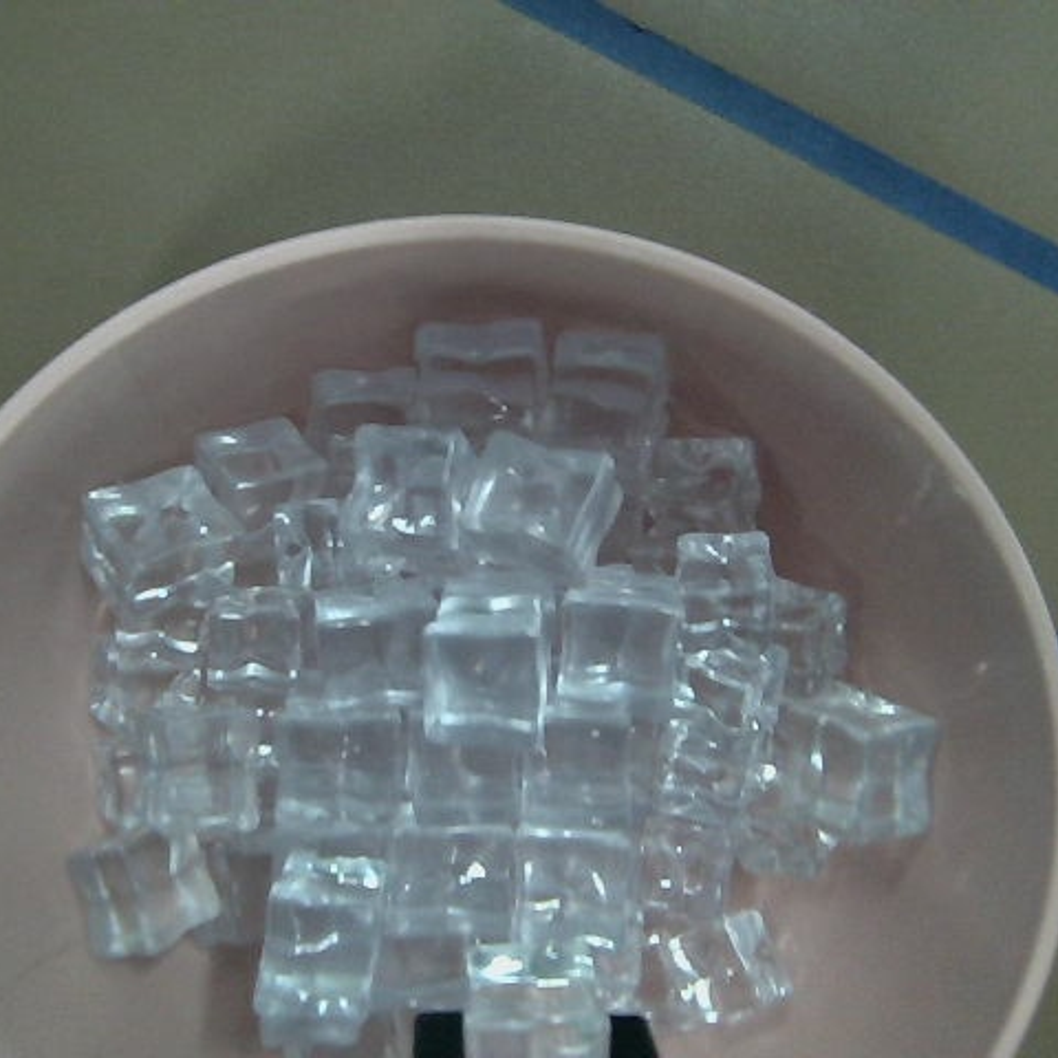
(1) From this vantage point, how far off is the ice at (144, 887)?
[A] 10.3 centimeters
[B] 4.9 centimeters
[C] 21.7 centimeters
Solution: C
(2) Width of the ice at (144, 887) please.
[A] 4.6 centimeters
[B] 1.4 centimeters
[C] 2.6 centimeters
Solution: C
